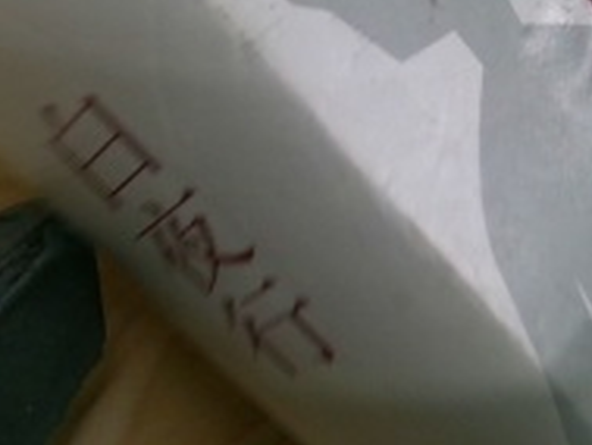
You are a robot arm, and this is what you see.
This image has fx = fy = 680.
Seen from the camera, the white book located at <211, 220> lies at a depth of 0.082m.
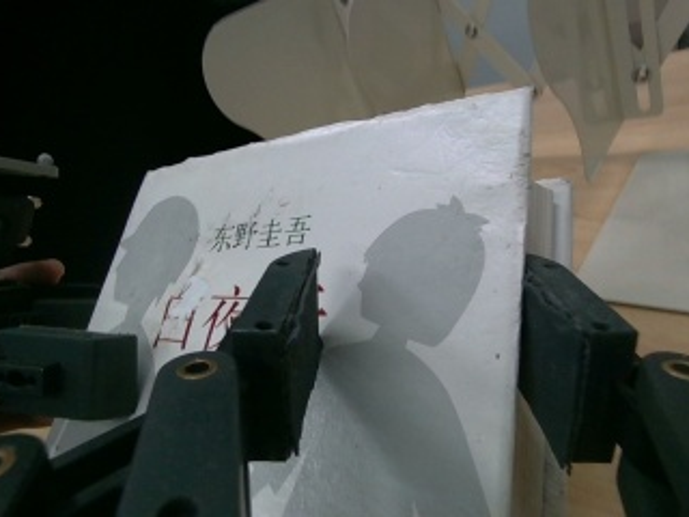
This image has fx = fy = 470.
Seen from the camera, the book located at <392, 216> lies at a depth of 0.110m.
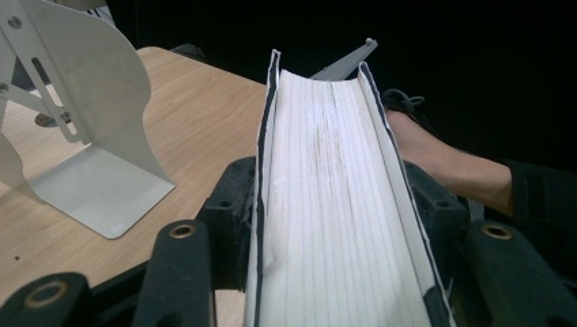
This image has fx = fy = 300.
Seen from the camera, the spot at pixel <157, 112> lies at a depth of 0.428m.
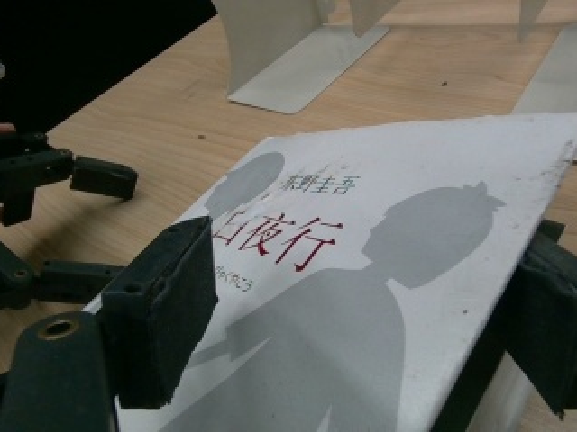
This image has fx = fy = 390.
Seen from the camera, the spot at pixel <127, 328> lies at a depth of 0.065m.
